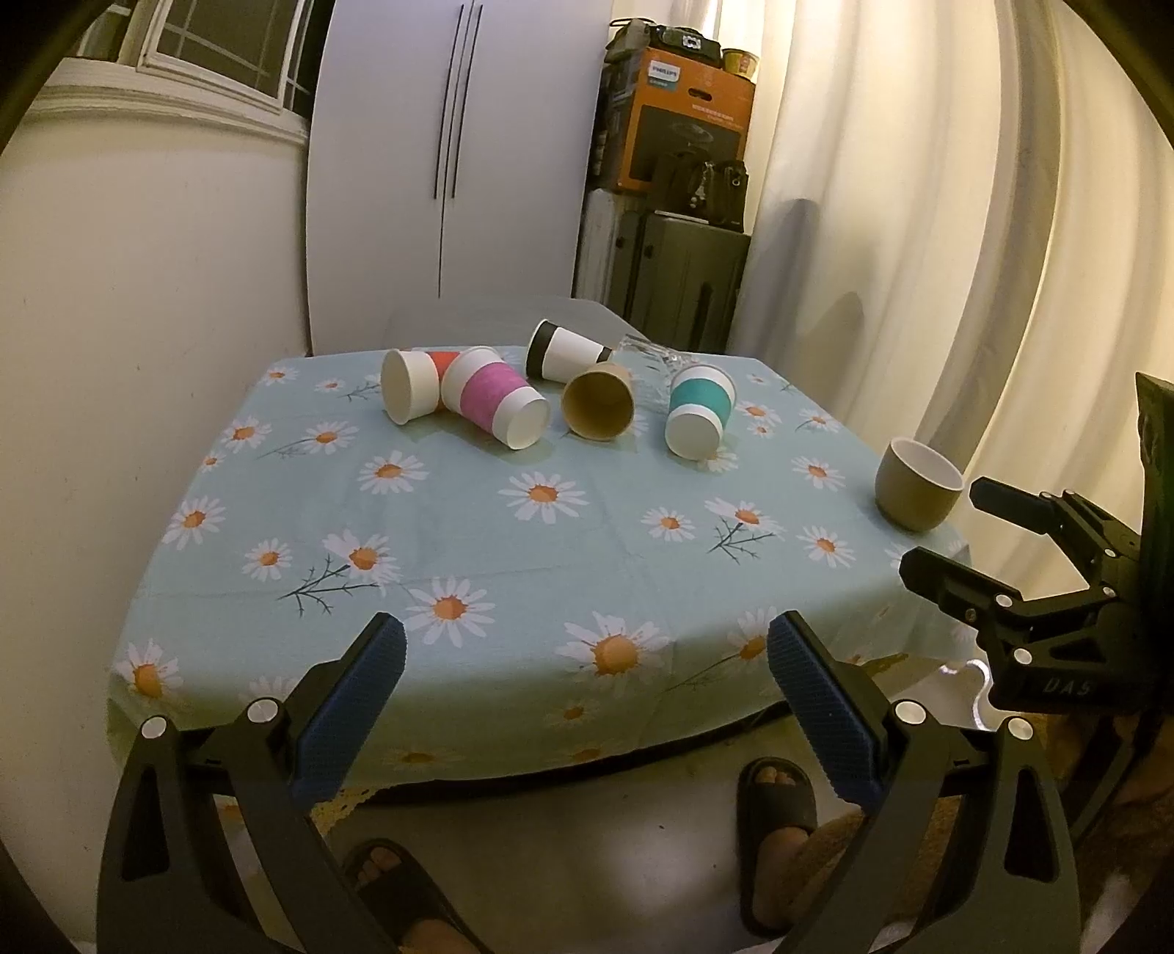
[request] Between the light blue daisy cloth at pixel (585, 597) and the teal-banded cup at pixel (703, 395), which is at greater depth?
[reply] The teal-banded cup
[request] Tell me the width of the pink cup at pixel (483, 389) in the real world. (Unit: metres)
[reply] Around 0.059 metres
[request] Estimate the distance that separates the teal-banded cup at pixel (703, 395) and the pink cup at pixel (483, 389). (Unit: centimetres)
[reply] Around 20.8 centimetres
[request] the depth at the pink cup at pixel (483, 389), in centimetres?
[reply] Around 38.9 centimetres
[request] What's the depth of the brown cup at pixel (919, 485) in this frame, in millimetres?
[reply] Around 357 millimetres
